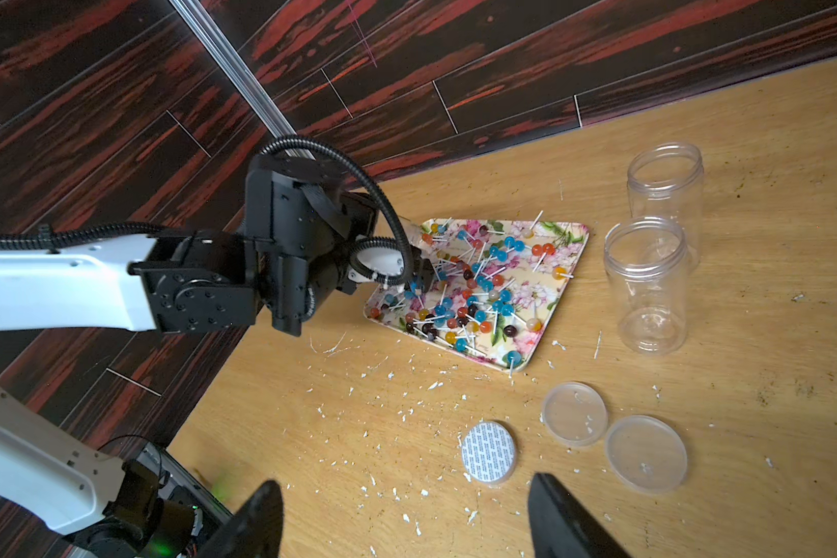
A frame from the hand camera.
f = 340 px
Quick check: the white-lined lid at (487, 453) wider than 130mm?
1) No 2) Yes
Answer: 1
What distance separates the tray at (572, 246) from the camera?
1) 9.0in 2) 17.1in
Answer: 2
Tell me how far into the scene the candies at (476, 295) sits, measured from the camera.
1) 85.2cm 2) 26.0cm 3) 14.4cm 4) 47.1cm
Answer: 4
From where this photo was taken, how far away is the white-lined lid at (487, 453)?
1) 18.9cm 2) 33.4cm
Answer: 2
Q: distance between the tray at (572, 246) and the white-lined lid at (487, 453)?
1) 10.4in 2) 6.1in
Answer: 1
